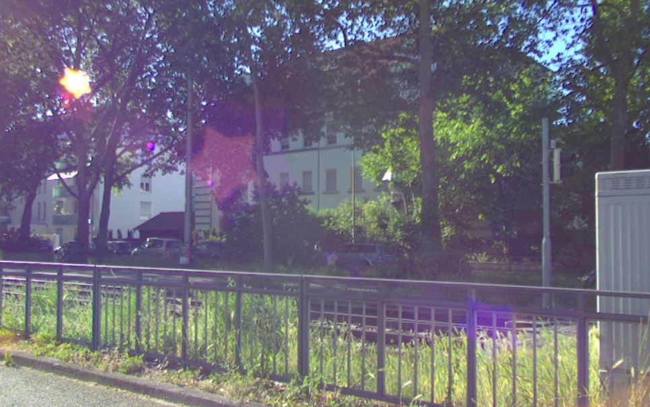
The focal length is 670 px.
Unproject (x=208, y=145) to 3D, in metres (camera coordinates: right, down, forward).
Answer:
(-6.22, -2.97, 35.42)

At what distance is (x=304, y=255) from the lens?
97.4 ft

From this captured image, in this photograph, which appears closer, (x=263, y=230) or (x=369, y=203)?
(x=263, y=230)

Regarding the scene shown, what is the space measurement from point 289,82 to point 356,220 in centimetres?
1355

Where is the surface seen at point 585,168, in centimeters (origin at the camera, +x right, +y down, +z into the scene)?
(1562, -204, 4207)

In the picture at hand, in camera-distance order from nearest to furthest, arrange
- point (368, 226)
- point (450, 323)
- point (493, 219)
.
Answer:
point (450, 323)
point (493, 219)
point (368, 226)

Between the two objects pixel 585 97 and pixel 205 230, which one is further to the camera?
pixel 205 230

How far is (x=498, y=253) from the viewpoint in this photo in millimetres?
40366

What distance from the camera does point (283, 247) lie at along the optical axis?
1152 inches

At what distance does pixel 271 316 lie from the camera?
7.38 meters

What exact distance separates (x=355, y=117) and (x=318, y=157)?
78.0ft

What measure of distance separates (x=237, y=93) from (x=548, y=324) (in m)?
26.2

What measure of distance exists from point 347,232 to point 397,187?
5.83m

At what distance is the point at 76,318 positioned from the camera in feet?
27.5

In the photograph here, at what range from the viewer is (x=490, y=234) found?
4310 cm

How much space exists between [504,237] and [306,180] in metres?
15.4

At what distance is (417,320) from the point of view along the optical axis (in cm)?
1323

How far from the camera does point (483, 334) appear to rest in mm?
10780

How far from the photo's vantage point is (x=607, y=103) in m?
25.6

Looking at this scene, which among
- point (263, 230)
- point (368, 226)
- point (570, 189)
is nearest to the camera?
point (263, 230)

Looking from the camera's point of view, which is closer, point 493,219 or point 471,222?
point 493,219

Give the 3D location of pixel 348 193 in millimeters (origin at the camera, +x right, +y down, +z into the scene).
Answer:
(1657, -737, 49378)

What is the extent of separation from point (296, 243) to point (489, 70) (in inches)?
420
